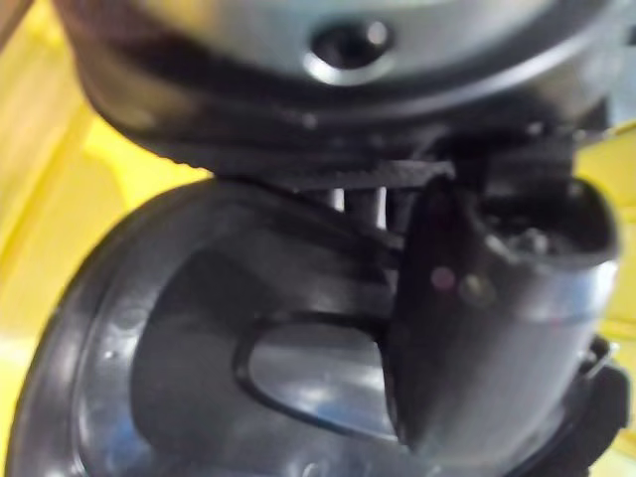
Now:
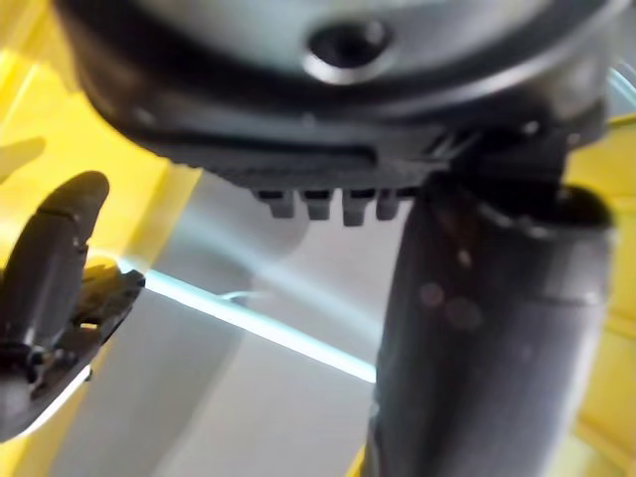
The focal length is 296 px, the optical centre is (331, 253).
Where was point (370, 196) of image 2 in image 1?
on the gripper
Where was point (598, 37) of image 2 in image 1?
on the gripper
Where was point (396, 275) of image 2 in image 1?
on the gripper
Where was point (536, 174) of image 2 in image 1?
on the gripper
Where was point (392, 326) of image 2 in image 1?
on the gripper
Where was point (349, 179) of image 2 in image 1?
on the gripper
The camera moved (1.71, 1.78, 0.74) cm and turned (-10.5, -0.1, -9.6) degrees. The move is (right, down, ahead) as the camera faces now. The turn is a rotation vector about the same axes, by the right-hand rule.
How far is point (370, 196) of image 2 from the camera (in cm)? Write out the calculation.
Match in image 1: it moves with the camera, so can't triangulate
Depth by eye ≈ 8.9 cm
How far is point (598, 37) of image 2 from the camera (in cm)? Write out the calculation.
Match in image 1: it moves with the camera, so can't triangulate
Depth by eye ≈ 4.0 cm
